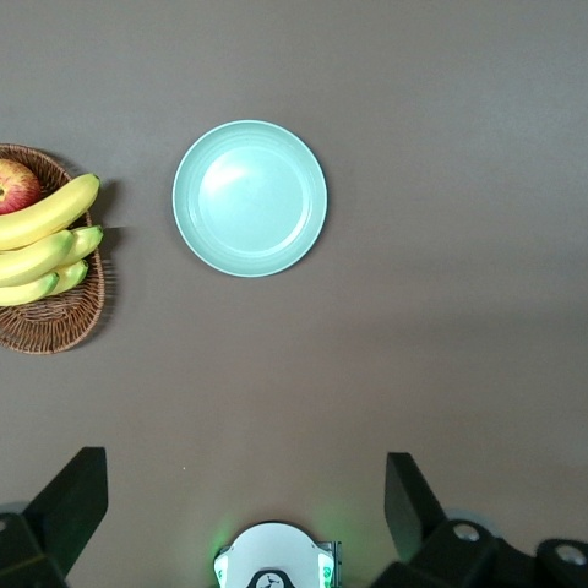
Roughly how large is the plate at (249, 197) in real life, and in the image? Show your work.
Physical span ≈ 19.9 cm
Edge pixels: (249, 120), (249, 277)
Span in the image = 277 - 120 = 157 px
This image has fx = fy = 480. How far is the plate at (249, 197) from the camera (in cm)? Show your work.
Depth = focal length · physical span / span in the image = 480 · 19.9 / 157 = 60.8 cm
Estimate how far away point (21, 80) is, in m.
0.606
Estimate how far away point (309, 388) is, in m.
0.692
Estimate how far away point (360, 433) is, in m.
0.706
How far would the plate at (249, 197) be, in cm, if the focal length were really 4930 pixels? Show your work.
Depth = focal length · physical span / span in the image = 4930 · 19.9 / 157 = 624.9 cm
